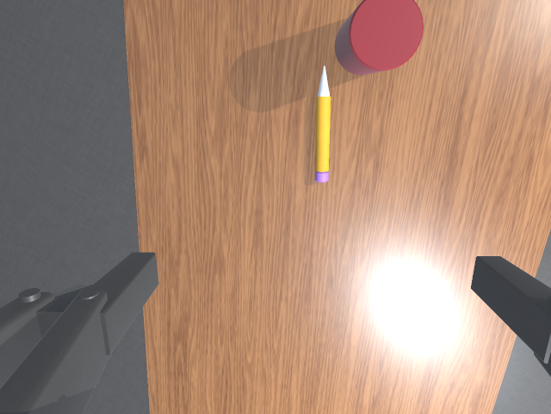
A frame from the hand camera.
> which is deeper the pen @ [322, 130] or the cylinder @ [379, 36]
pen
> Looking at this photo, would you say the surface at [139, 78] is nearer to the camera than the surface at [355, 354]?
Yes.
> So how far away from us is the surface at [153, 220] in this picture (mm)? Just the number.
311
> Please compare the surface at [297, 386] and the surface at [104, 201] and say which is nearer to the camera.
surface at [104, 201]
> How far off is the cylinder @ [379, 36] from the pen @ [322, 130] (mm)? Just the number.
84
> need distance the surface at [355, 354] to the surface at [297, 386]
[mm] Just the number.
69
